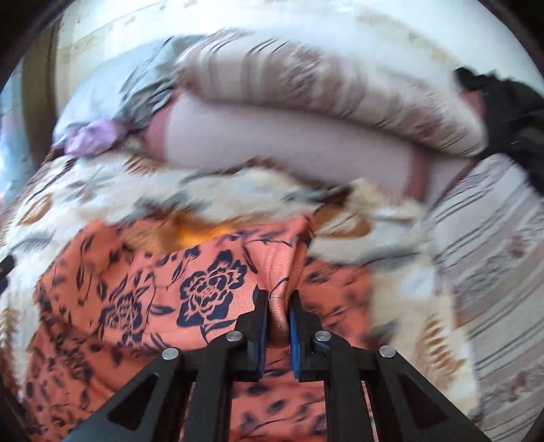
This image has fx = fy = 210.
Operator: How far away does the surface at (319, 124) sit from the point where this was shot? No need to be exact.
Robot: 40 cm
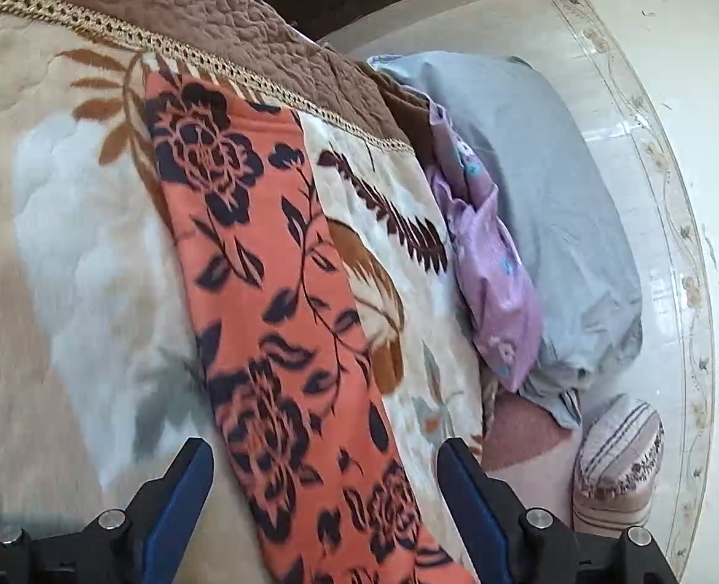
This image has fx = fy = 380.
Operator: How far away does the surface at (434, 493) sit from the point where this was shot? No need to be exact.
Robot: 30 cm
